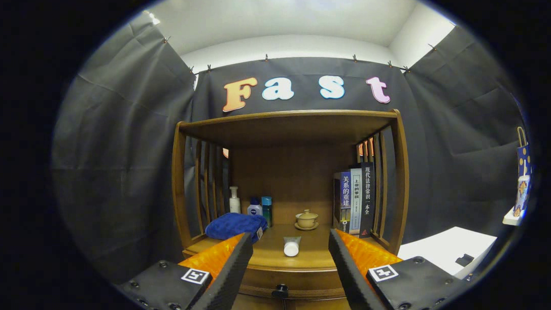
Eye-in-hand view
1. Say whether the dark knob seen at (280, 290) is located less than 17 centimetres from the camera that shot this.
1) No
2) Yes
1) No
2. Determine the distance from the teal bottle seen at (266, 209) to the countertop seen at (312, 247).
1) 27.1 centimetres
2) 17.0 centimetres
3) 43.3 centimetres
1) 27.1 centimetres
3. Give the depth of the small white tube seen at (290, 246) relative to the camera.
1) 75.0 centimetres
2) 35.6 centimetres
2) 35.6 centimetres
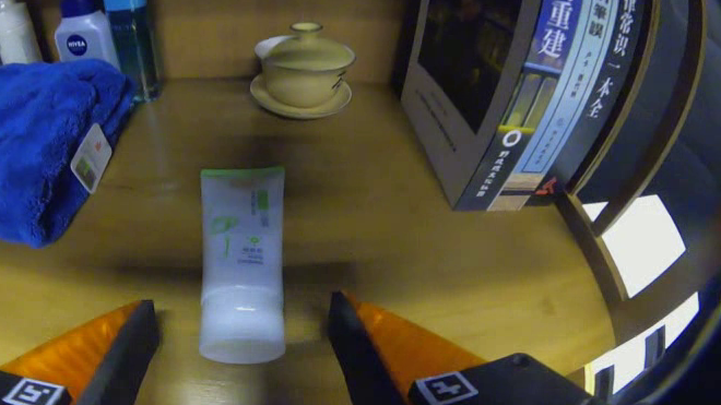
4. Say whether the blue-capped bottle seen at (130, 33) is located less than 15 centimetres from the camera that shot this.
1) Yes
2) No
2) No
5. Determine the distance from the pump bottle seen at (11, 20) to point (456, 225).
1) 203.1 centimetres
2) 95.2 centimetres
3) 44.6 centimetres
3) 44.6 centimetres
6. Give the depth of the pump bottle seen at (11, 20) relative to the camera.
1) 65.9 centimetres
2) 16.9 centimetres
3) 26.6 centimetres
4) 41.9 centimetres
2) 16.9 centimetres
